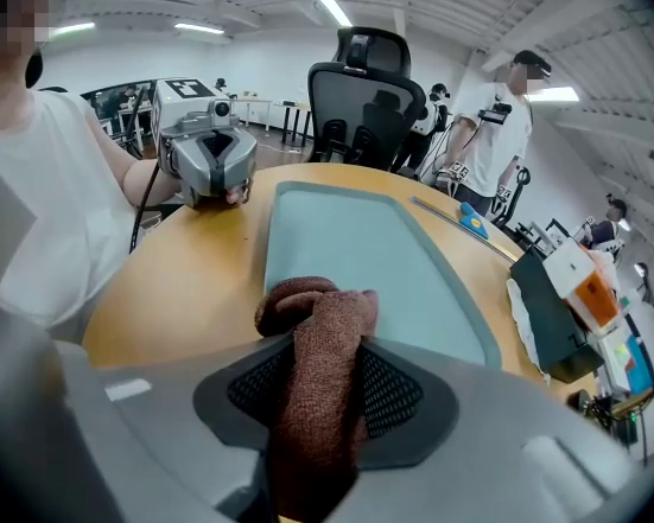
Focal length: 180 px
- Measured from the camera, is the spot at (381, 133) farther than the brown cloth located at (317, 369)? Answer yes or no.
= yes
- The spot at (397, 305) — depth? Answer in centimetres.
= 18
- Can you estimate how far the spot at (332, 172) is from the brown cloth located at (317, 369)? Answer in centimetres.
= 42
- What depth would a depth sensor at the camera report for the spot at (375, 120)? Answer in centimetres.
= 60
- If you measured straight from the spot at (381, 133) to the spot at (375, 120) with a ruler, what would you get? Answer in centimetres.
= 6
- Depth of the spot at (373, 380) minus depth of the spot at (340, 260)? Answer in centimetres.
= -13
